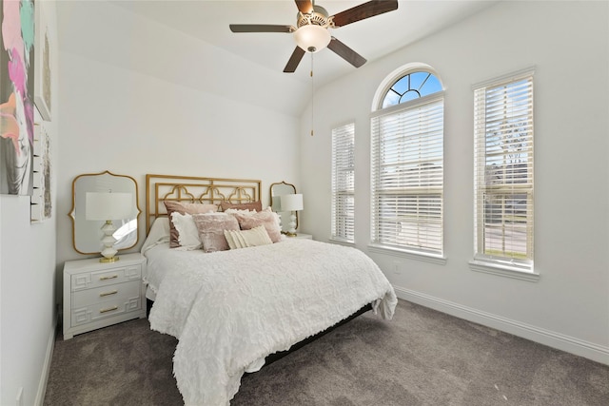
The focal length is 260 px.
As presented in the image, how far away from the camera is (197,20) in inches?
108

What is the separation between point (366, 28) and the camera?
2828mm

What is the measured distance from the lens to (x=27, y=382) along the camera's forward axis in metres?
1.24

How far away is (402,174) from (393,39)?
158 centimetres

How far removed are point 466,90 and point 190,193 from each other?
11.5 feet

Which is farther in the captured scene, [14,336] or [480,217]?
[480,217]

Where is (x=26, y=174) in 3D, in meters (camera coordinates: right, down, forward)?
(-1.13, -0.12, 1.06)

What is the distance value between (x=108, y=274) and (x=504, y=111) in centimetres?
410

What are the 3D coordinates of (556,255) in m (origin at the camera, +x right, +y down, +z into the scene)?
(2.10, 0.44, 2.17)

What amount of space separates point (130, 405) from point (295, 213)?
3.35 m

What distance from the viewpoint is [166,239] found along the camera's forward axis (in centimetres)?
311

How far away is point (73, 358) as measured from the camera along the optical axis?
2004 millimetres

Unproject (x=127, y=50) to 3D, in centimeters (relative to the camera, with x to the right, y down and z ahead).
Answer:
(-199, -170, 291)

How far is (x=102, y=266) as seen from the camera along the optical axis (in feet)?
8.16

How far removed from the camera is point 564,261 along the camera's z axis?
6.99 feet

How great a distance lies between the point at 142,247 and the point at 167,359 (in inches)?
60.4

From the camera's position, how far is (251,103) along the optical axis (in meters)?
4.14

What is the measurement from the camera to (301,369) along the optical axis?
74.5 inches

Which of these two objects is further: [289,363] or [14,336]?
[289,363]

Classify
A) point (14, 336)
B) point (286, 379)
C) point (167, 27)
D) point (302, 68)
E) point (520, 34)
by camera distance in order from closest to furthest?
point (14, 336) → point (286, 379) → point (520, 34) → point (167, 27) → point (302, 68)

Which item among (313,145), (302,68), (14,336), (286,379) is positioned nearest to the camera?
(14,336)

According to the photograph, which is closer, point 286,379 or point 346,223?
point 286,379

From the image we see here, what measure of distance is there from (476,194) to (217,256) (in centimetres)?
260
